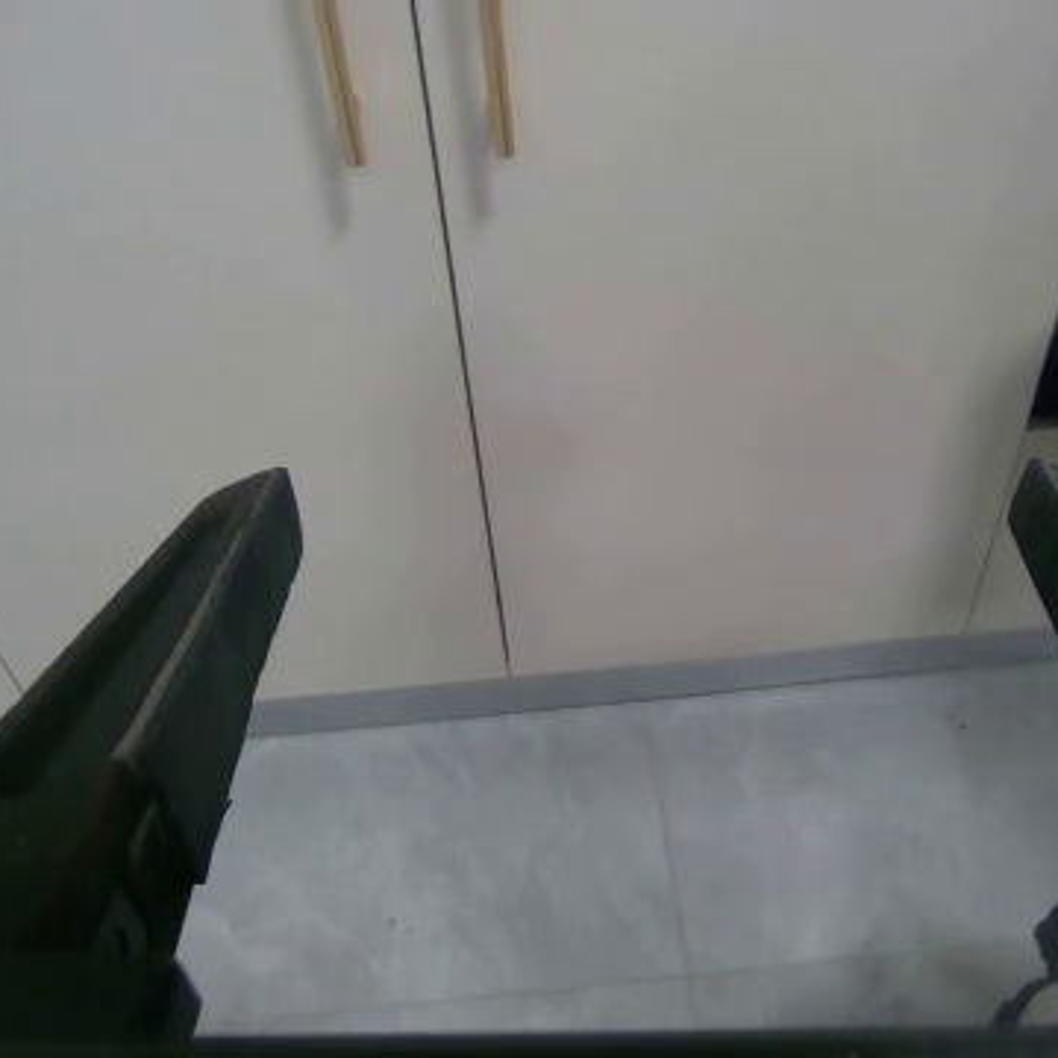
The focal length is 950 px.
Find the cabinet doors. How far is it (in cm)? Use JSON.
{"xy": [771, 295], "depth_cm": 63.9}
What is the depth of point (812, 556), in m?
0.803
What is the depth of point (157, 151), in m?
0.532
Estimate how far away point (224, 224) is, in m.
0.565
